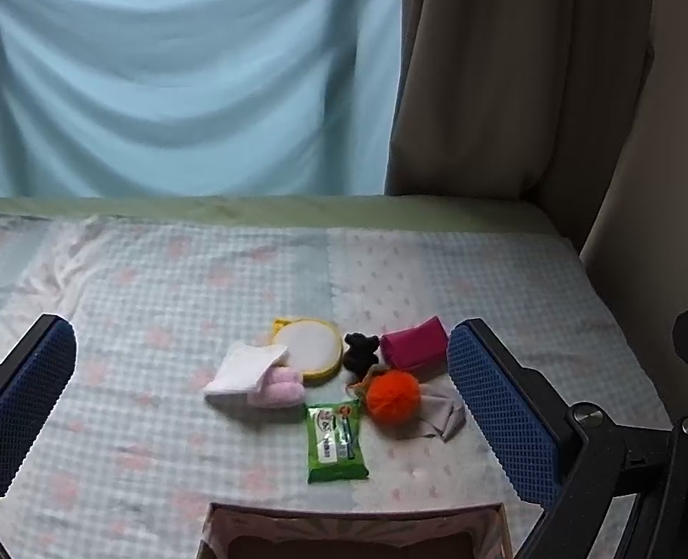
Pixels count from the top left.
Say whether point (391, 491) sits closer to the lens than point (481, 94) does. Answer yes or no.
yes
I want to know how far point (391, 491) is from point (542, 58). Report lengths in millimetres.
Best guess: 783 mm.
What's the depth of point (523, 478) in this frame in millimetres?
85 mm from the camera.
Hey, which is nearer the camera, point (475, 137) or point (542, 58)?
That would be point (542, 58).
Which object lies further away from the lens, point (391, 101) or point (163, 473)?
I think point (391, 101).
